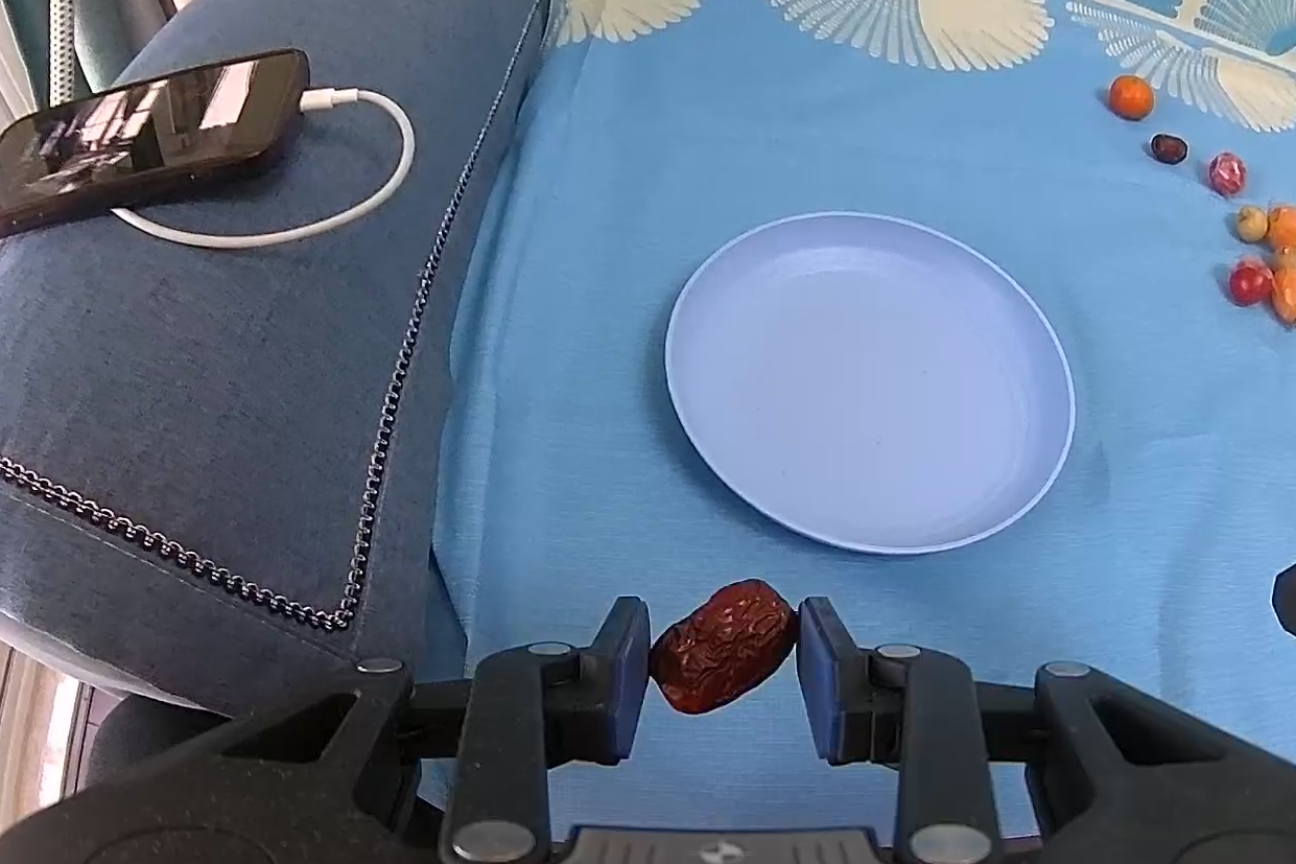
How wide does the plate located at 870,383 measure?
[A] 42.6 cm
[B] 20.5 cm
[B] 20.5 cm
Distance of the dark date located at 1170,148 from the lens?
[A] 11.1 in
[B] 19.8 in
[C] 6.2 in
[B] 19.8 in
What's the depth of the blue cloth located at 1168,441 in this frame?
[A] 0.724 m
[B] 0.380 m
[B] 0.380 m
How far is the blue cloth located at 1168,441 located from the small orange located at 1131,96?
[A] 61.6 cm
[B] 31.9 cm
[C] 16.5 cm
[B] 31.9 cm
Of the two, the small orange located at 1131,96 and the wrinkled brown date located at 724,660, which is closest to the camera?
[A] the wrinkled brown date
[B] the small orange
[A] the wrinkled brown date
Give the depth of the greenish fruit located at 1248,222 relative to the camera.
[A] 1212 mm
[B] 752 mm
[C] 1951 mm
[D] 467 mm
[D] 467 mm
